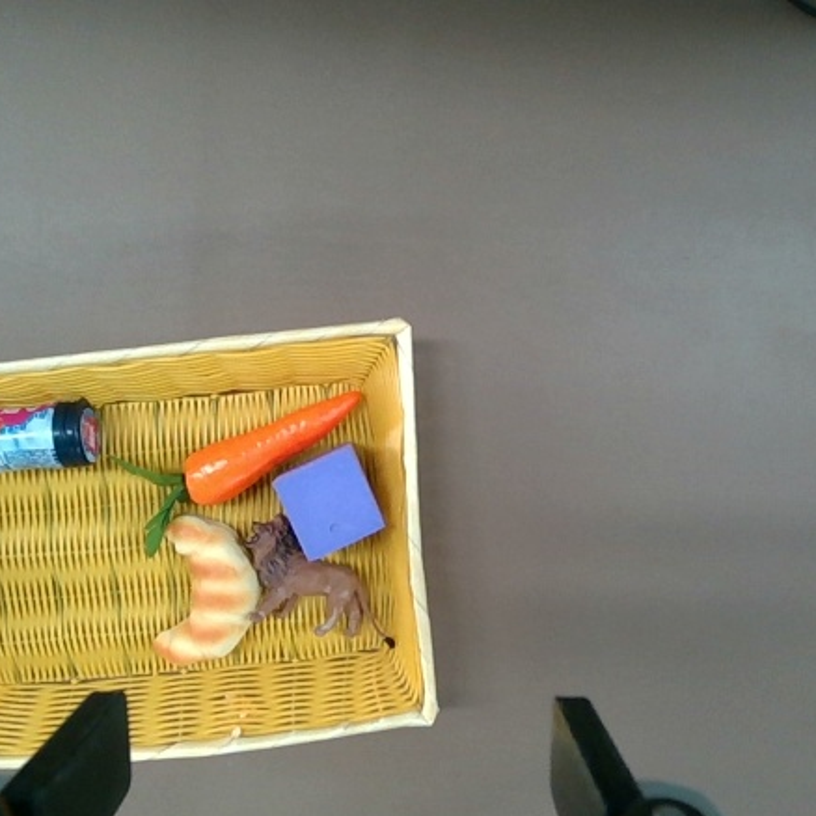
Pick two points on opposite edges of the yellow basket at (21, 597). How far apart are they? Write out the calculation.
Actual size ≈ 28.9 cm
Opposite edges: (119, 352), (166, 757)
Size in pixels = √((166 - 119)² + (757 - 352)²) = 408 px
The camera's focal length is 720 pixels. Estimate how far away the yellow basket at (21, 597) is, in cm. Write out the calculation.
Distance from the camera = focal length · actual size / size in pixels = 720 · 28.9 / 408 = 51.0 cm
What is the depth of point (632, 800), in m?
0.11
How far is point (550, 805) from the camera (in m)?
0.60
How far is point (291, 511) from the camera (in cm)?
49.9
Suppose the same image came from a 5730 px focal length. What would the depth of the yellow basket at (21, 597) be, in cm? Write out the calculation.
Distance from the camera = focal length · actual size / size in pixels = 5730 · 28.9 / 408 = 405.9 cm
